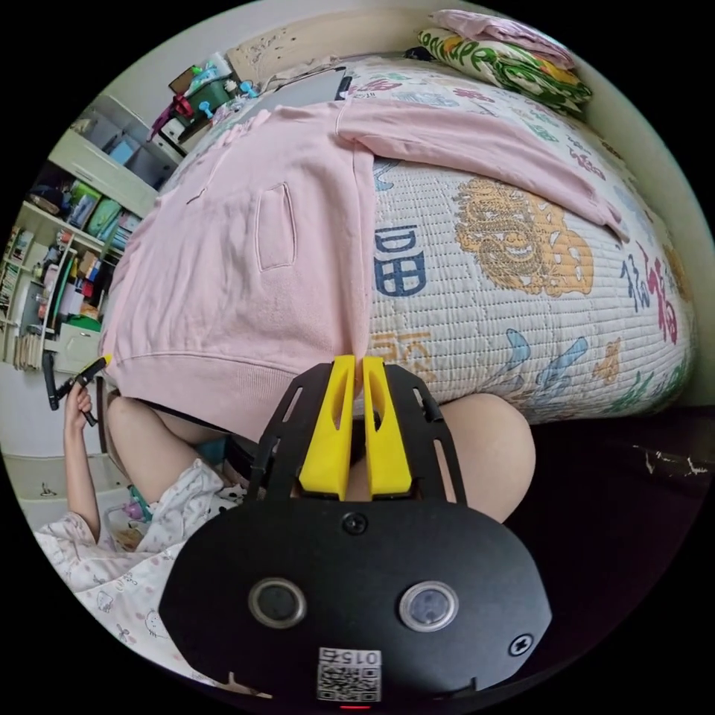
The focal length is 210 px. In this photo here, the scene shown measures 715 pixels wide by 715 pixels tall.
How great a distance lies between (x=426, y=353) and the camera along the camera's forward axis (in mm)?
216

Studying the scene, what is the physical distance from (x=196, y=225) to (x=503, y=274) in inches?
20.38

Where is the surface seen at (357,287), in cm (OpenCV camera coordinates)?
(0.4, -7.4, 20.2)

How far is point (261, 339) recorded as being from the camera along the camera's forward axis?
8.84 inches

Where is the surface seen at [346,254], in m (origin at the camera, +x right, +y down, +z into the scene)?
(-0.008, -0.117, 0.211)

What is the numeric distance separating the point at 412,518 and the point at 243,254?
311mm

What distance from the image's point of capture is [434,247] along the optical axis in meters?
0.213

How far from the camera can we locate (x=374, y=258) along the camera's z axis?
22.7 centimetres

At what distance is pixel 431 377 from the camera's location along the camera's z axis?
8.76 inches

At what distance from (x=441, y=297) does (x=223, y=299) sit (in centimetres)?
27.0

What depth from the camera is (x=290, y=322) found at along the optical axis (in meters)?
0.214

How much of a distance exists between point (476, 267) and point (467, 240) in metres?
0.038

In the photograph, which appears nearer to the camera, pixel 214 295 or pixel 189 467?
pixel 214 295

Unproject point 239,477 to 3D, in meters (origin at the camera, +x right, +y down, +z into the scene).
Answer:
(-0.302, 0.304, 0.454)

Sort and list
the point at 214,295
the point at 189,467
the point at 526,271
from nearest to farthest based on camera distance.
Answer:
the point at 526,271, the point at 214,295, the point at 189,467

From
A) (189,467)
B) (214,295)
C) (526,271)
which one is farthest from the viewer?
(189,467)

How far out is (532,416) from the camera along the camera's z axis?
237mm

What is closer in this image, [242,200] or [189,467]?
[242,200]

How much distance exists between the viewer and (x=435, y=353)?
0.703ft

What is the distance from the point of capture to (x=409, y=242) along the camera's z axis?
0.726 ft

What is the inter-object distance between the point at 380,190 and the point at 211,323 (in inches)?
11.69

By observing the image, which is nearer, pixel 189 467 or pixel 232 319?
pixel 232 319

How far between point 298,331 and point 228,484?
1.572 feet
